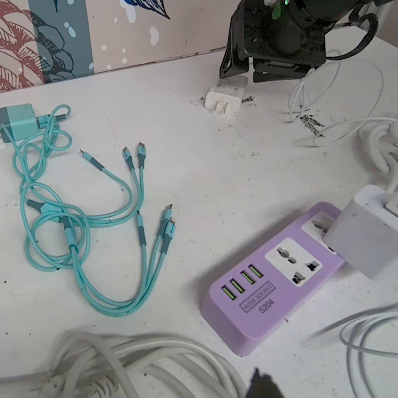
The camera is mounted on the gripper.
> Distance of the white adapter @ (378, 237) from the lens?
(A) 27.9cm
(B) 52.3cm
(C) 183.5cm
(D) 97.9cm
(A) 27.9cm
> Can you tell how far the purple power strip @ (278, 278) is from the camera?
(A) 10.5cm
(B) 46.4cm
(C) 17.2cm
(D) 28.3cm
(D) 28.3cm
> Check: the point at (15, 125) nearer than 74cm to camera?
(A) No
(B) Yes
(B) Yes
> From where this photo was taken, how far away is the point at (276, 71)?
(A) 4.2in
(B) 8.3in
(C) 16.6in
(C) 16.6in
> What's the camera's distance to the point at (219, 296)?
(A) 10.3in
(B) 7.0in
(A) 10.3in
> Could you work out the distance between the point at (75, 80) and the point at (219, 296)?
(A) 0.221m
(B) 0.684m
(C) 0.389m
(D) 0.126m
(C) 0.389m
